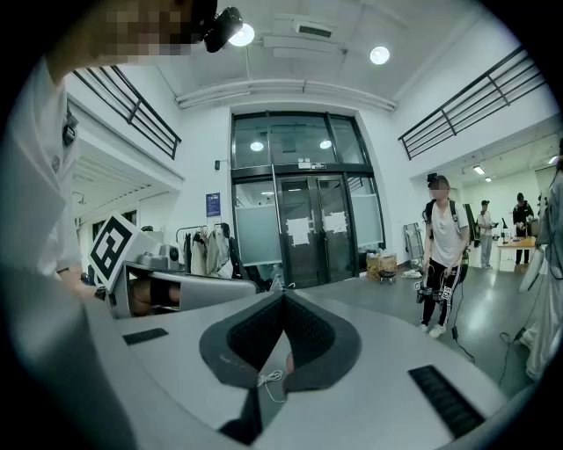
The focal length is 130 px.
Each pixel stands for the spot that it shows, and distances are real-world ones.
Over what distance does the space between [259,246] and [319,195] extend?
5.577 ft

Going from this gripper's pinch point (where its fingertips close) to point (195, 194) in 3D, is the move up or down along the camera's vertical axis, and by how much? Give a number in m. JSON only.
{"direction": "up", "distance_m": 0.612}

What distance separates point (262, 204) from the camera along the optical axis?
275.7 cm

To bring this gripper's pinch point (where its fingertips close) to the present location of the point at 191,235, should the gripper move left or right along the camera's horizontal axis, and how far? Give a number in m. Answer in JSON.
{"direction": "left", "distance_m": 1.536}

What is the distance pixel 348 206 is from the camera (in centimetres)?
285.3

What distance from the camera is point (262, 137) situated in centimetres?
295.4

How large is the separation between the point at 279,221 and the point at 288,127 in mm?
2500

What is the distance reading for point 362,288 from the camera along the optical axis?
219.6cm

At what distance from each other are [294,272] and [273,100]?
423.8cm

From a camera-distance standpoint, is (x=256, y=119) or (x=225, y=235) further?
(x=256, y=119)

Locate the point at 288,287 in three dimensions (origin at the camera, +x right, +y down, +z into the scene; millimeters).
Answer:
(107, 1358, 2624)

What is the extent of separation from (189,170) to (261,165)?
1540 millimetres

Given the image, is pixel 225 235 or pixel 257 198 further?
pixel 257 198

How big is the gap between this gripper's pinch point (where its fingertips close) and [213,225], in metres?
2.34

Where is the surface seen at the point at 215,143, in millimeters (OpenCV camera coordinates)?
(-1443, -1716, 2438)

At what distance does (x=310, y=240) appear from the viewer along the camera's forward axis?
9.152ft

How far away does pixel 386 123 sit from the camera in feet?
9.78

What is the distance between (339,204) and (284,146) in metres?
1.91

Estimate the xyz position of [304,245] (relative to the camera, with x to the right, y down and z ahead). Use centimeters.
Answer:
(46.3, 47.7, 277.4)

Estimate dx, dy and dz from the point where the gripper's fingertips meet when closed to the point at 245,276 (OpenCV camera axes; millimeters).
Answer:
(-621, 849, 2012)

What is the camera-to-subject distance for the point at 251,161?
112.42 inches

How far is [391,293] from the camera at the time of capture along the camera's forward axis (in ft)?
5.77

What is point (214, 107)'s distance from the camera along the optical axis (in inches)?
99.63

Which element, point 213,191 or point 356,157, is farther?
point 356,157

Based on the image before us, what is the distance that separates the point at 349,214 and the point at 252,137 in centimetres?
299.7
